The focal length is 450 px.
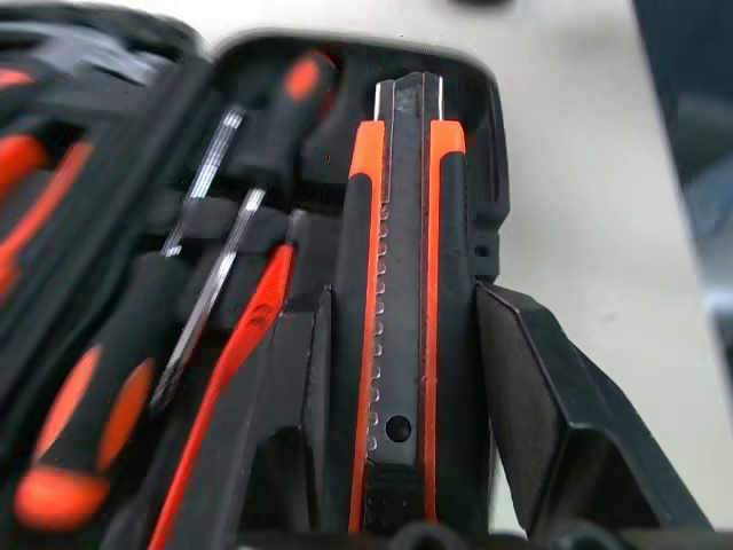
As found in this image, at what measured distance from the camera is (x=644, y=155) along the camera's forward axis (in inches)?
8.67

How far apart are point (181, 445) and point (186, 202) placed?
3.44 inches

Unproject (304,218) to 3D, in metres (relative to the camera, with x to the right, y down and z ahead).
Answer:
(-0.021, -0.022, 0.165)

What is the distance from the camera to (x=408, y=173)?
0.111m

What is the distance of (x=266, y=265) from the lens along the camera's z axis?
156 millimetres

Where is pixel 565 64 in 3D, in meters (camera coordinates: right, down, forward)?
(0.119, -0.127, 0.262)

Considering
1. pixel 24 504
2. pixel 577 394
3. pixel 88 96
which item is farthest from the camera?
pixel 88 96

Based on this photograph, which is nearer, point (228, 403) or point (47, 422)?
point (228, 403)

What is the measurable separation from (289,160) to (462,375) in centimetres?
12.8

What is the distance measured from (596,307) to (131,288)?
16.7 cm

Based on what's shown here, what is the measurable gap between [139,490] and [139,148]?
0.125m

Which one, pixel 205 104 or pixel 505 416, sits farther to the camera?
pixel 205 104

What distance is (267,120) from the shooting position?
0.649ft

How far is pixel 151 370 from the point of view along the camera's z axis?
0.136m

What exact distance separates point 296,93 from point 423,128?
0.107 meters

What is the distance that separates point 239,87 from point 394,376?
18.2 centimetres

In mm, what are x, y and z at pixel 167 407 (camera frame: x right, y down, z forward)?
(-59, 39, 135)

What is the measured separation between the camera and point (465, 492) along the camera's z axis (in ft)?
0.251

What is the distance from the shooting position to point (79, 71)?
207 millimetres

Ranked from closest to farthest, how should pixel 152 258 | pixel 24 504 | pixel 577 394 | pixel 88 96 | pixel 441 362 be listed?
pixel 577 394 < pixel 441 362 < pixel 24 504 < pixel 152 258 < pixel 88 96

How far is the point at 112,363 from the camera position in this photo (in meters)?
0.133

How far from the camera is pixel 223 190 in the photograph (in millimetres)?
180

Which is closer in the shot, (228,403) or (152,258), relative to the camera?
(228,403)
